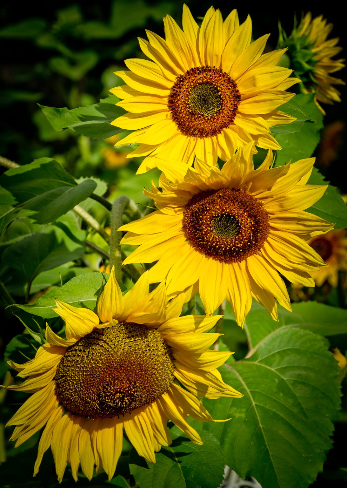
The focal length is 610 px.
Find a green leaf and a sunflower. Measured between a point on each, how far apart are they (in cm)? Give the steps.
Green leaf: pixel (68, 294), depth ~ 47.7 cm
Sunflower: pixel (231, 231), depth ~ 54.2 cm
Difference across the image ~ 14.3 cm
Depth difference = 54.2 - 47.7 = 6.5 cm
Straight-line distance = sqrt(difference across the image**2 + depth difference**2) = sqrt(14.3**2 + 6.5**2) = 15.7 cm
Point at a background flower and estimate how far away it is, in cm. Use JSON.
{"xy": [203, 91], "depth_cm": 54.9}
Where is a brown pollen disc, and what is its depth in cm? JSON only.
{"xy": [114, 371], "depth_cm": 48.6}
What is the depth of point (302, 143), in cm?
57.4
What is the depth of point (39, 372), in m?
0.481
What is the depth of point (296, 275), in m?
0.520
